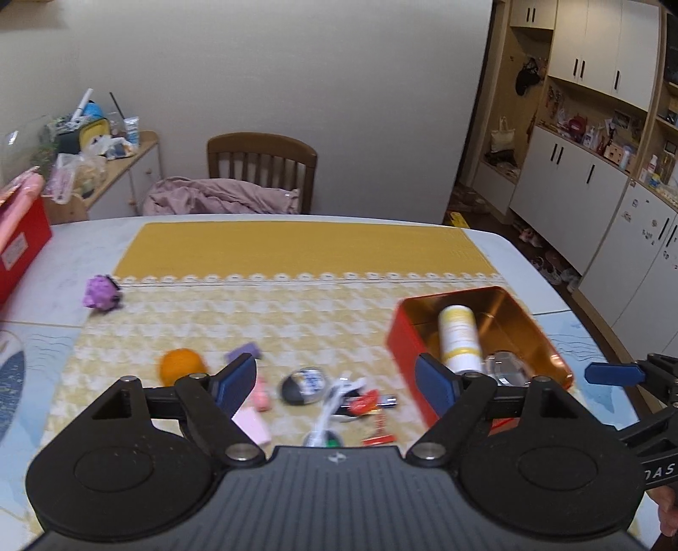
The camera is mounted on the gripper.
1. Which one is deeper in the image, the point at x=307, y=393 or the point at x=183, y=212?
The point at x=183, y=212.
2. How much distance separates the camera from the point at x=332, y=370?
35.4 cm.
3. depth of the point at x=489, y=123 relative to the point at x=212, y=207, how much more
155.3 cm.
4. What is the depth value of the point at x=382, y=449?
6.1 cm.
